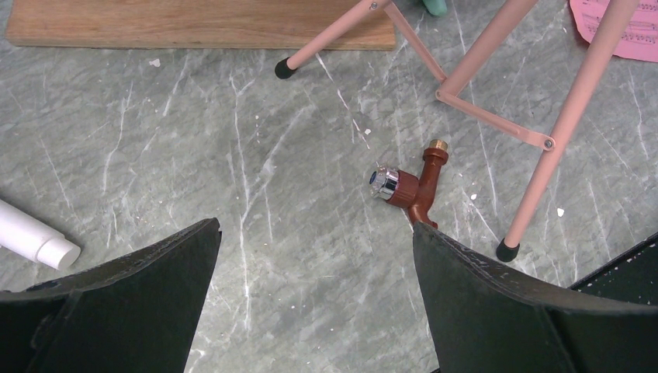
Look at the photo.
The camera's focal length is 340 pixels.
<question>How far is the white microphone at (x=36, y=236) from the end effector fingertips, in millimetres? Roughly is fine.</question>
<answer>Estimated at 305 mm.</answer>
